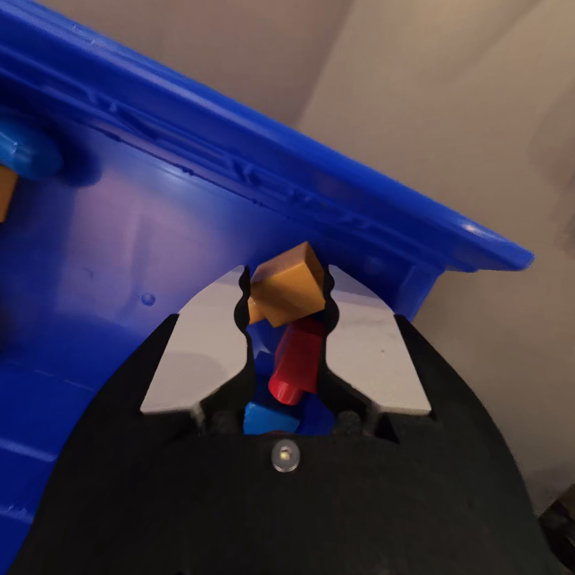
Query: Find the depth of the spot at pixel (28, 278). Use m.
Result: 0.169 m
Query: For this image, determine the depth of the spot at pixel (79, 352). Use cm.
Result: 18.3 cm
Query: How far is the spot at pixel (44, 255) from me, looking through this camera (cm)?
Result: 16.5 cm
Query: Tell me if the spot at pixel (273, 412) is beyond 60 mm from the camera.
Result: yes
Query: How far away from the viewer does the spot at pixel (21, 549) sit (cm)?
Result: 4.1 cm
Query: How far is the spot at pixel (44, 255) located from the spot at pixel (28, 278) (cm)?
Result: 2.2 cm
